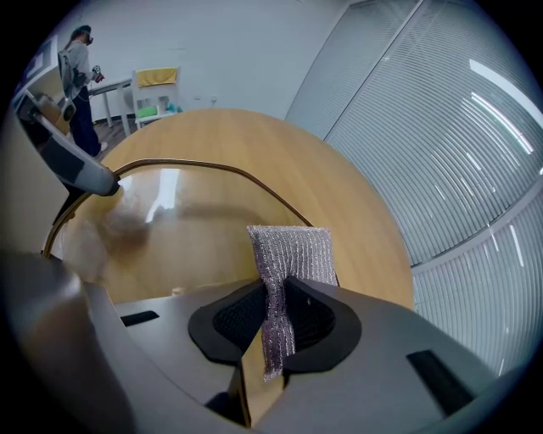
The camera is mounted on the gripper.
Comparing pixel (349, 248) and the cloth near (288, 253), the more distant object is pixel (349, 248).
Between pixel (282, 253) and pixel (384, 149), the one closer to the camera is pixel (282, 253).
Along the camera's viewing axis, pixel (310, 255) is 112 millimeters out.
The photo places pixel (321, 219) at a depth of 256 millimeters.
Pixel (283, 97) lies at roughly 1404 millimeters from the camera.
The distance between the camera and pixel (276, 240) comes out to 108 millimeters.
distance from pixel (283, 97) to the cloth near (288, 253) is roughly 2120 millimeters
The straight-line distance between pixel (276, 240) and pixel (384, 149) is 786 millimeters.
